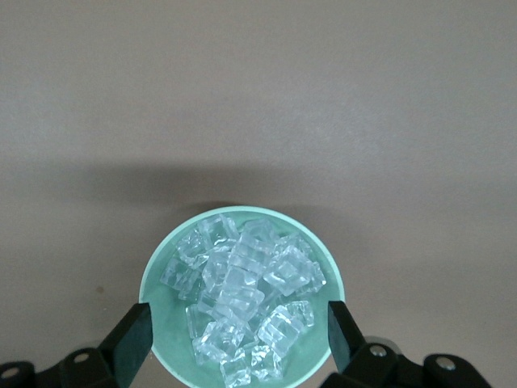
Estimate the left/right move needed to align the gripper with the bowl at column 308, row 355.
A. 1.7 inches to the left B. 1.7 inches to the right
B. 1.7 inches to the right
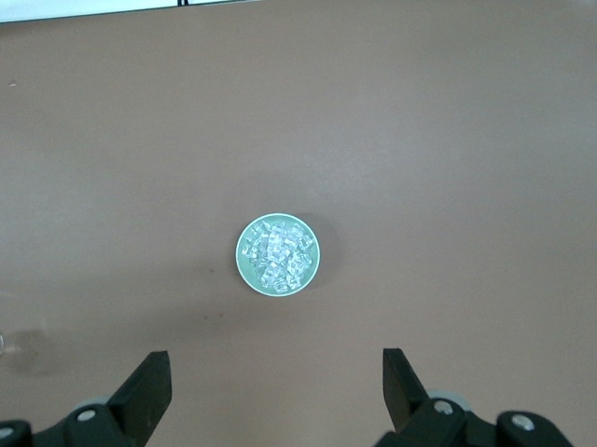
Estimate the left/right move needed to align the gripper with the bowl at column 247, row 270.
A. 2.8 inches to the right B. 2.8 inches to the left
B. 2.8 inches to the left
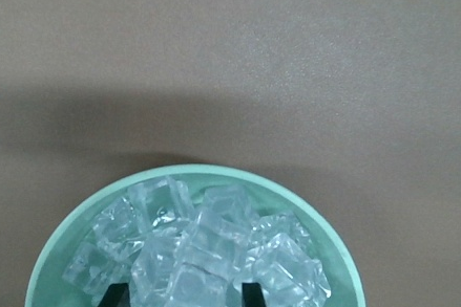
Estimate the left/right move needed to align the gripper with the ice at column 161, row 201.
0.4 inches to the left
